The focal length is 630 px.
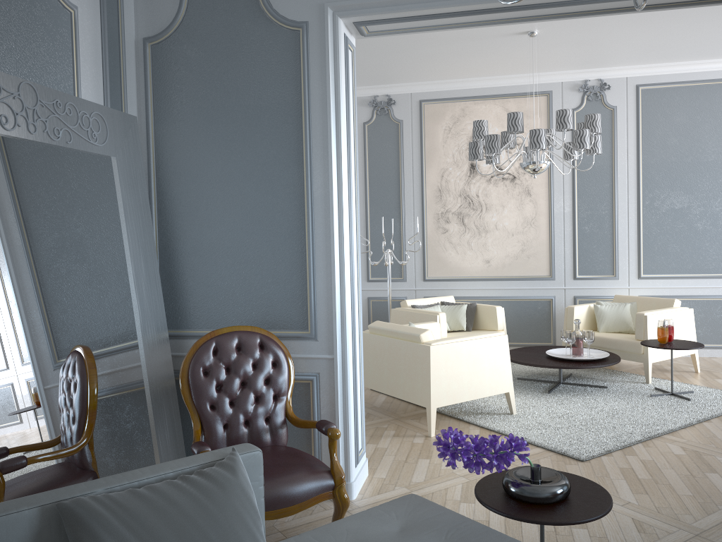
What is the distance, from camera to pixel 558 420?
3.98 m

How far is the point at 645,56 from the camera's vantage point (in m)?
5.53

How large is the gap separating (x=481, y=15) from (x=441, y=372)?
2.05 m

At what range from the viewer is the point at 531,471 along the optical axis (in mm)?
1945

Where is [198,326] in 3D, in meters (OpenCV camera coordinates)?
(-0.78, 0.32, 2.99)

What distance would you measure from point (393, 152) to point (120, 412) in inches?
176

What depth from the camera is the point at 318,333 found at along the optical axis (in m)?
2.87

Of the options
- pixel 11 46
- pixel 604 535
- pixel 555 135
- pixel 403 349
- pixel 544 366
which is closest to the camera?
pixel 11 46

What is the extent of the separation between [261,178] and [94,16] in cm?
98

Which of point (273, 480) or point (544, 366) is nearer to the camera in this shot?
point (273, 480)

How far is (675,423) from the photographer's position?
12.6ft

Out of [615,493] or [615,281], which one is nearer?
[615,493]

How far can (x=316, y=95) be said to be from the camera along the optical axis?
2825 millimetres

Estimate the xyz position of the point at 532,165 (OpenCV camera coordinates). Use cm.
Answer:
(130, -72, 473)

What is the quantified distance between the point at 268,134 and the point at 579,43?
336cm

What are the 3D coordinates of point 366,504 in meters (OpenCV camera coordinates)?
(0.02, 1.10, 2.83)

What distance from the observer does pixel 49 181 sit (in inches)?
90.2

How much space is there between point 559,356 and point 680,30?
269 centimetres

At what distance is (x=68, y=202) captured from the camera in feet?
7.80

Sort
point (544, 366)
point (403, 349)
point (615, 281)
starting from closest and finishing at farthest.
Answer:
point (403, 349) → point (544, 366) → point (615, 281)

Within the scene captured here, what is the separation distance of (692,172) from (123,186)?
5.20 m

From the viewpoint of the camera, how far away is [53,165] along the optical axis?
232cm

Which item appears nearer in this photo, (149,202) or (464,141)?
(149,202)
